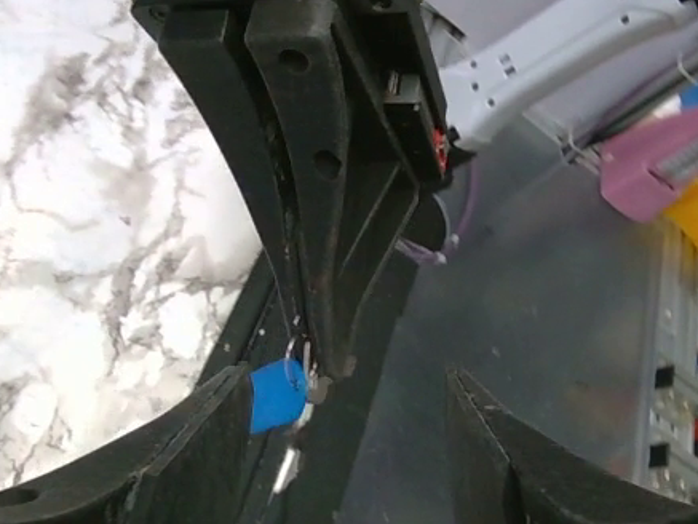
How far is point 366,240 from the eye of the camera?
9.06 inches

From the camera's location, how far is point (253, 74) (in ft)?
0.58

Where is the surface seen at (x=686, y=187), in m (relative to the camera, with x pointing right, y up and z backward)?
(0.464, 0.102, -0.848)

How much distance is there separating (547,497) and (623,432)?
75.0 centimetres

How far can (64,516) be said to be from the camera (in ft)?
0.21

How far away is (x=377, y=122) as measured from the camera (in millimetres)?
199

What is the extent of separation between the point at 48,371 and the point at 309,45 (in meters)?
0.37

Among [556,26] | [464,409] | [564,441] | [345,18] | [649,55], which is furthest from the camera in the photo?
[649,55]

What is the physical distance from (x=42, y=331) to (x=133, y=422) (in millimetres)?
92

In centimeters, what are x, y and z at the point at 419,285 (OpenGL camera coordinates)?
(7.3, -2.5, -64.6)

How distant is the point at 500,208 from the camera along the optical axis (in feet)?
2.48

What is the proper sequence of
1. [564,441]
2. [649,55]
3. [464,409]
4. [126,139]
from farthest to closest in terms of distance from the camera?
[649,55] > [564,441] > [126,139] > [464,409]

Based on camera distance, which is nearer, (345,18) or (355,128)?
(345,18)

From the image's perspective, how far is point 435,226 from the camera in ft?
2.26

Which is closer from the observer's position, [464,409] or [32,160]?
[464,409]

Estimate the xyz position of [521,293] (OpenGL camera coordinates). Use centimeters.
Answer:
(20.1, -3.7, -72.2)

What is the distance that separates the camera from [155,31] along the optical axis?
0.594ft

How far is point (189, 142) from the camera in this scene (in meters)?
0.57

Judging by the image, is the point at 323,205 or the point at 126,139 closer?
the point at 323,205

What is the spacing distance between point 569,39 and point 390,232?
31.4 centimetres

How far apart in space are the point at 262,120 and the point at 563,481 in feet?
0.44

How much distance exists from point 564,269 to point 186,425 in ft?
2.42

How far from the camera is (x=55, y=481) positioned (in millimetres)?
83
